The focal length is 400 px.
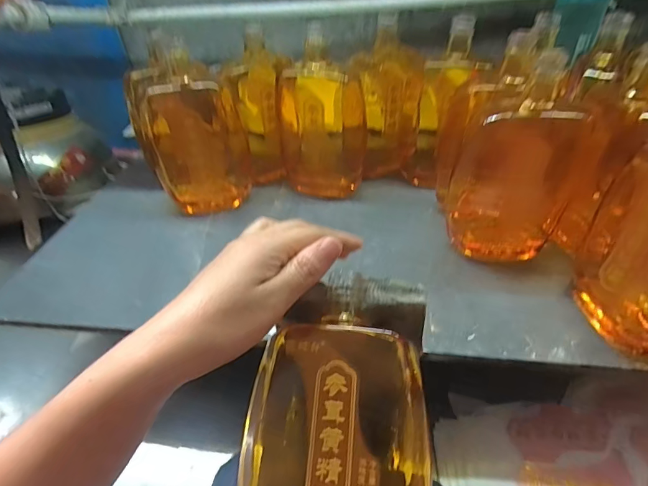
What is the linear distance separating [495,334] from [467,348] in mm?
33

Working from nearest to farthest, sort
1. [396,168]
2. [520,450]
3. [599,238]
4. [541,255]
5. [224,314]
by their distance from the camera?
1. [224,314]
2. [599,238]
3. [520,450]
4. [541,255]
5. [396,168]

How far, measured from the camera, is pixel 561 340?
352 mm

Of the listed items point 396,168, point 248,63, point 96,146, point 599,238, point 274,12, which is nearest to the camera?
point 599,238

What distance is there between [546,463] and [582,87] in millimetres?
382

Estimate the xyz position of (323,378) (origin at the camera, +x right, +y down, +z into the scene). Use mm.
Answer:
(-1, 88, 260)

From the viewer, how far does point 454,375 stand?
450 mm

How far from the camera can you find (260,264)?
0.777 feet

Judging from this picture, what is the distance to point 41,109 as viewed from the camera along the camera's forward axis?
2.391ft

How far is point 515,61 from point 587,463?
1.273 ft

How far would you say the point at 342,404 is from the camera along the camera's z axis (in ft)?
0.831

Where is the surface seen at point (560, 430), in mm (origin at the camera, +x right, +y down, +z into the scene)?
(236, 188, 402)

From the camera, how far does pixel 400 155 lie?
1.838 feet

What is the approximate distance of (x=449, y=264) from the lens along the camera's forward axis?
42.9 cm

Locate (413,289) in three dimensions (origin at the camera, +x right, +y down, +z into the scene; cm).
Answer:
(6.6, 3.5, 29.5)

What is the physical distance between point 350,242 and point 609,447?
13.23 inches

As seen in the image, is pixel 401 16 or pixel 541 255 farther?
pixel 401 16

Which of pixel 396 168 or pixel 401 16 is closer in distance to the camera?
pixel 396 168

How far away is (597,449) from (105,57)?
1.168 meters

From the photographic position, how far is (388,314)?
0.299 metres

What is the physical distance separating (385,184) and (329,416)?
1.262 feet

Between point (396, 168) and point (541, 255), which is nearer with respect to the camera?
point (541, 255)

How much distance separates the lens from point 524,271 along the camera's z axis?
0.423 metres
